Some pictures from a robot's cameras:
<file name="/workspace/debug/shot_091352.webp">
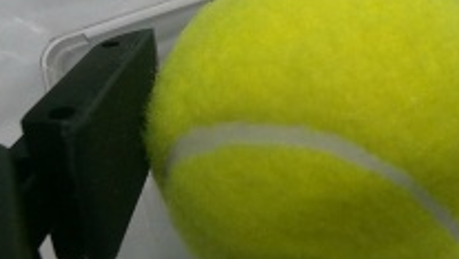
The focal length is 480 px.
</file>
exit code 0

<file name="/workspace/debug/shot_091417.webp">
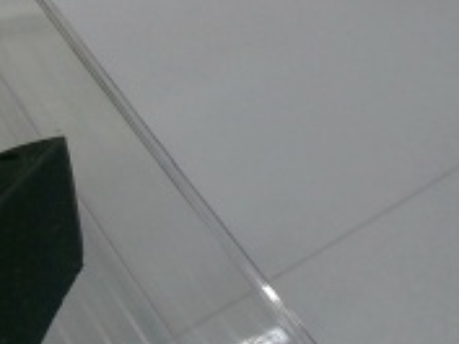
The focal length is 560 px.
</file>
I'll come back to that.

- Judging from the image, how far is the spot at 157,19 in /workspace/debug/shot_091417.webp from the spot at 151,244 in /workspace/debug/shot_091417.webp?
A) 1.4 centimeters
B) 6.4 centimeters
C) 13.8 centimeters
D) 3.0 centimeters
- C
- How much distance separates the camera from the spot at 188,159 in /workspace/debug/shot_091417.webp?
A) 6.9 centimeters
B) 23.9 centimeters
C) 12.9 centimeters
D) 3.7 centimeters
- B
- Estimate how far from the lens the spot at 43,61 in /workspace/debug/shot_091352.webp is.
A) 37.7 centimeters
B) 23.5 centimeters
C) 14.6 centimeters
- C
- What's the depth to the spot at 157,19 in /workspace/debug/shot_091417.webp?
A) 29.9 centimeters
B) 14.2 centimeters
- A
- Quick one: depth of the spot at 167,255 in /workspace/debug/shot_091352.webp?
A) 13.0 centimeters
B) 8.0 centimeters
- A
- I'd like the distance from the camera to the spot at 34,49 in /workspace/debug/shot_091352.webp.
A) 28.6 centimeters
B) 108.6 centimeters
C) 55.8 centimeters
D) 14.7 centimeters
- D
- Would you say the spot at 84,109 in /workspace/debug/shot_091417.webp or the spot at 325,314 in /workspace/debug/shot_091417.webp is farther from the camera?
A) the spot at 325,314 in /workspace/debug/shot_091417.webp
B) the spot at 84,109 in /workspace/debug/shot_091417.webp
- B
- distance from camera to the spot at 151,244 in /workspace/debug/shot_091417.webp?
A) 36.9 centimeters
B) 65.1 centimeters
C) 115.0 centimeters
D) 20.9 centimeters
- D
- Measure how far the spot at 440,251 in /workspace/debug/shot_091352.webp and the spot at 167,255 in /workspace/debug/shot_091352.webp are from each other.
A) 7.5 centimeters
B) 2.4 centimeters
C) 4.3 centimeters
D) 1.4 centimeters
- A
